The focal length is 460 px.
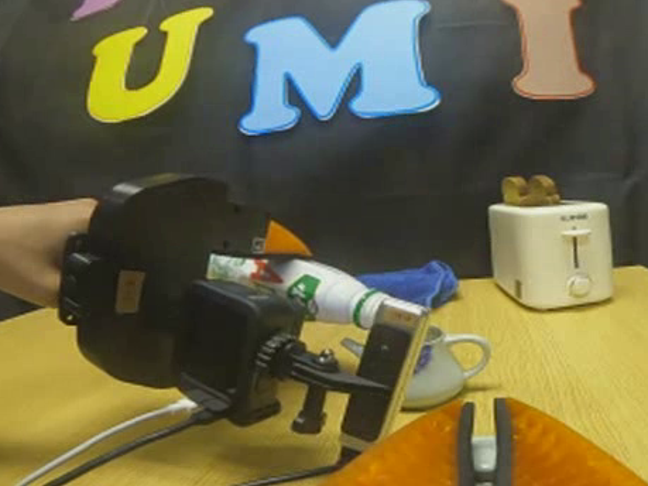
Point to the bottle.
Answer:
(307,290)

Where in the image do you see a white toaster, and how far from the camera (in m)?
(551, 253), 0.481 m

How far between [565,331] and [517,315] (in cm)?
8.8

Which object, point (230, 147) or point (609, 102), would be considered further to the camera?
point (230, 147)

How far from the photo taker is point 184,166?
2.778 ft

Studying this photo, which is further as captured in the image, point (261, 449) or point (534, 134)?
point (534, 134)

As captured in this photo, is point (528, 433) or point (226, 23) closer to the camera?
point (528, 433)

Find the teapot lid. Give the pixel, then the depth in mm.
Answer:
[477, 455], 97 mm

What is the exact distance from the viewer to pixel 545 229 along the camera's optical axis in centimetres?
47.9

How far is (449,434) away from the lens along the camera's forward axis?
0.110 meters

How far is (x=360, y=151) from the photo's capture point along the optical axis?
0.752m

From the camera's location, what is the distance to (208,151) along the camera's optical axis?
2.729 feet

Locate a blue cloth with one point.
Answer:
(415, 281)

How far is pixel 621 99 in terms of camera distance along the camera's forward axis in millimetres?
620

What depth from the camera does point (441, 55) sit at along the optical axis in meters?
0.698

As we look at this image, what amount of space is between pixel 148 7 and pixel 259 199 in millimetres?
616

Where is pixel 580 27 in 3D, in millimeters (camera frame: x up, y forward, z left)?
(454, 625, -433)

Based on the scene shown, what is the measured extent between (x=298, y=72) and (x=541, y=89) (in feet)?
1.430

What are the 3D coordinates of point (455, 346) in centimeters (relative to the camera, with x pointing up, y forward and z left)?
(-12.1, 43.1, -13.0)

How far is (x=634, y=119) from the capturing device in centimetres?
61.5

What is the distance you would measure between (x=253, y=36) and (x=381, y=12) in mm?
257
